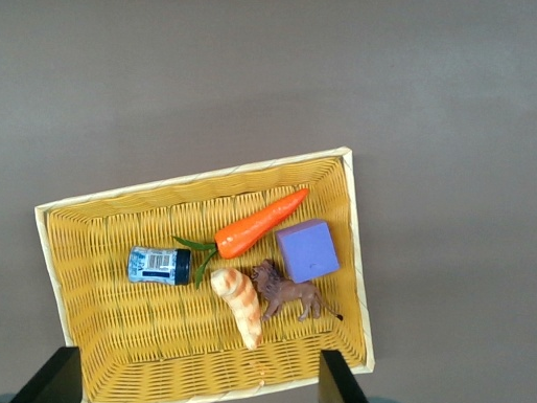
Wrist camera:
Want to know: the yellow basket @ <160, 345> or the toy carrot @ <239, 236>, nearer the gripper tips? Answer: the toy carrot
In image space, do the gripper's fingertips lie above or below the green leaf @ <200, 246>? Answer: below
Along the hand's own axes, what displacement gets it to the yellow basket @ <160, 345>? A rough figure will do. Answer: 9 centimeters left / 18 centimeters down / 39 centimeters forward
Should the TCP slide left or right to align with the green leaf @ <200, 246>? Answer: left
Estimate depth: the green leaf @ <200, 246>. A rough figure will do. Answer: about 54 centimeters
